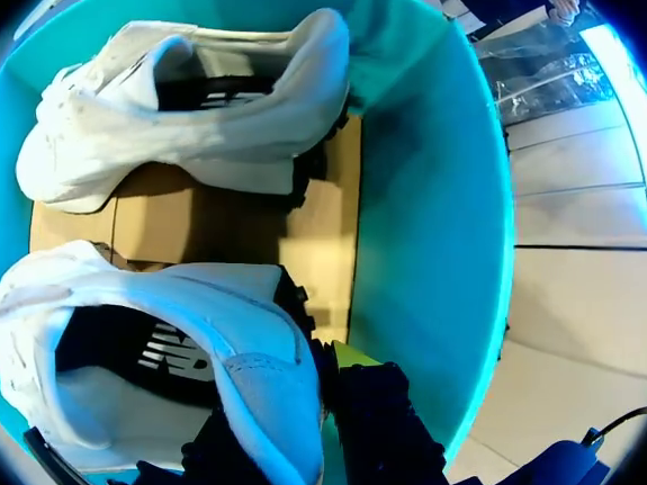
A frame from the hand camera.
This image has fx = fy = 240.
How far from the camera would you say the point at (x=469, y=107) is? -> 3.3 in
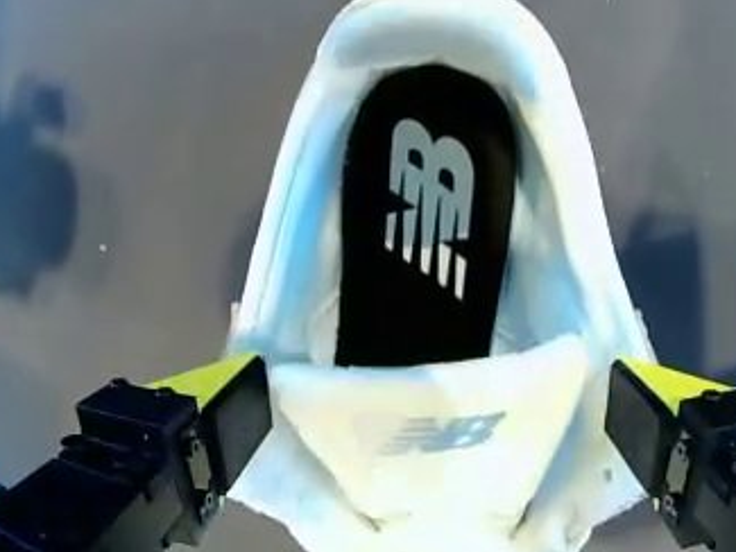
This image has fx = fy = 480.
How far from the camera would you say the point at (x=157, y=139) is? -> 8.5 in
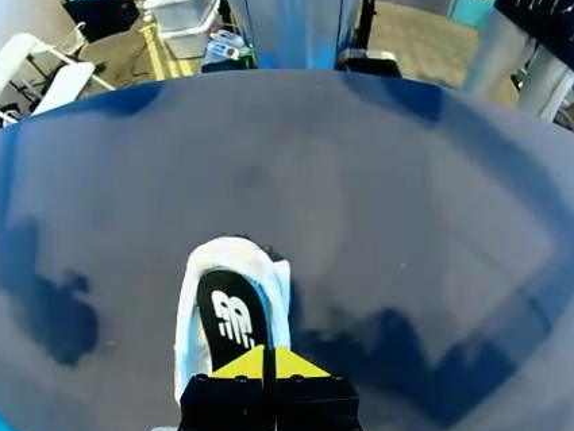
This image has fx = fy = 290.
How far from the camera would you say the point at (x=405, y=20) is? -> 61.0 in
